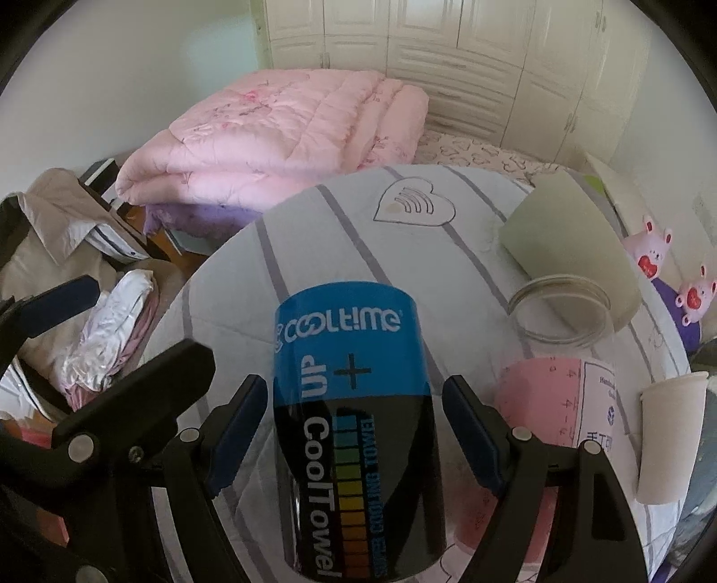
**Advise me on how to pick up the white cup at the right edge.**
Grip it lightly around the sides so that it isn't crushed.

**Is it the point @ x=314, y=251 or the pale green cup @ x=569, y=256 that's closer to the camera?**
The pale green cup sits closer.

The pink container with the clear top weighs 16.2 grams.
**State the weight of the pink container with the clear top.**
It weighs 16.2 grams.

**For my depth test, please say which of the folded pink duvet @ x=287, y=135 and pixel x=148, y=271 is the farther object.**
Farther: the folded pink duvet @ x=287, y=135

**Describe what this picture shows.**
A black gripper reaches toward containers on a cloth-covered table in a bedroom, with bedding and white cabinets behind.

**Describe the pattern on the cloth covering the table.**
It is white with grey stripes and heart-shaped designs.

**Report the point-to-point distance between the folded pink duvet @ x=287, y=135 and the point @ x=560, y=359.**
I get 73.2 centimeters.

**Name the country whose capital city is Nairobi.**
Nairobi is the capital of Kenya.

